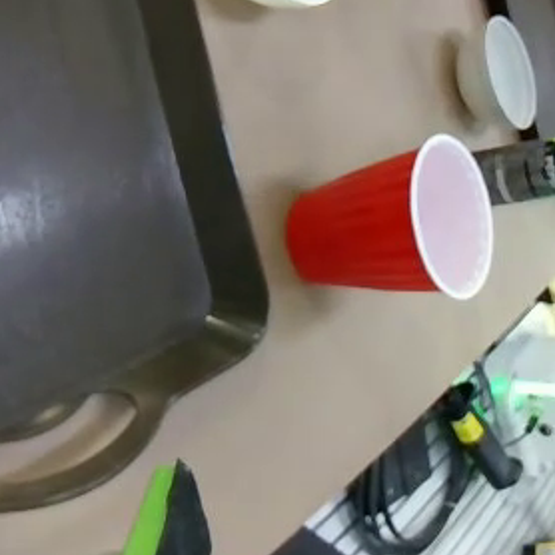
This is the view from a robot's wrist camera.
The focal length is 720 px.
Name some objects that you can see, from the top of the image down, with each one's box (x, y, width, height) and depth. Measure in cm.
- white bowl: [457, 16, 80, 114], 69.0 cm
- red plastic cup: [285, 134, 208, 165], 46.1 cm

